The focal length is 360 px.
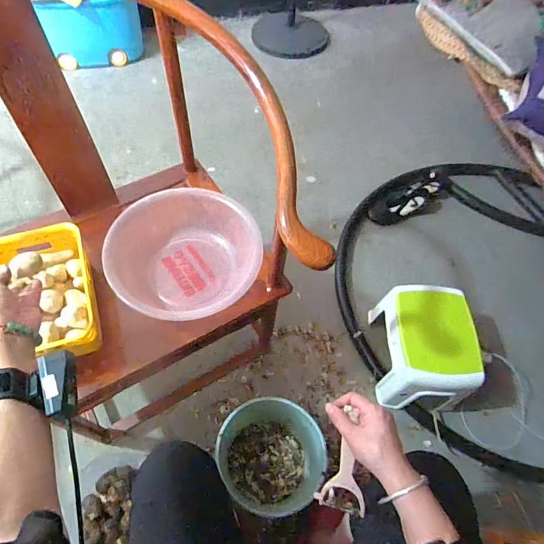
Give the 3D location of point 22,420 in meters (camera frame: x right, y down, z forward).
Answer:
(-0.243, 0.146, 0.322)

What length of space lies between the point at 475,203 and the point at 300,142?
0.78 metres

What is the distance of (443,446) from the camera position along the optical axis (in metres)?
0.99

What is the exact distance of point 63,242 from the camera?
0.71m

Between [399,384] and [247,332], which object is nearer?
[399,384]

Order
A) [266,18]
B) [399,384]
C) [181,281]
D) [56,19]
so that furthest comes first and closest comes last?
[266,18], [56,19], [399,384], [181,281]

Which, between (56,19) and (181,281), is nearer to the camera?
(181,281)

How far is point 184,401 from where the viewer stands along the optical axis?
964 millimetres

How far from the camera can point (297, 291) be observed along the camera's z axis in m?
1.20

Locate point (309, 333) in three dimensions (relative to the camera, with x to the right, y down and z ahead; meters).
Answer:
(0.112, 0.201, 1.135)

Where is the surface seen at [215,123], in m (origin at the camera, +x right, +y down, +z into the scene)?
(-0.253, -0.626, 1.629)

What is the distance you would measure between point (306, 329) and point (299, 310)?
0.07m

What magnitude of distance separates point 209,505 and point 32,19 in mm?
865

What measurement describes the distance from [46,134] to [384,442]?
2.640 ft

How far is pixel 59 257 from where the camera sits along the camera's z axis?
27.81 inches

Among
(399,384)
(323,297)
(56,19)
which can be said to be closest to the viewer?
(399,384)

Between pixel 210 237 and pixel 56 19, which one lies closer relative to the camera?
pixel 210 237

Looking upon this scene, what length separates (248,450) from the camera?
880 millimetres

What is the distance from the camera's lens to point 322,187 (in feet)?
5.00

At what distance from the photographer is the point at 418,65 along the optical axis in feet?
6.09

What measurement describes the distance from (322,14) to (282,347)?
2.12 meters

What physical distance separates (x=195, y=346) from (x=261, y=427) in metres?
0.33

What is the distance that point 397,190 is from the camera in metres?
1.52
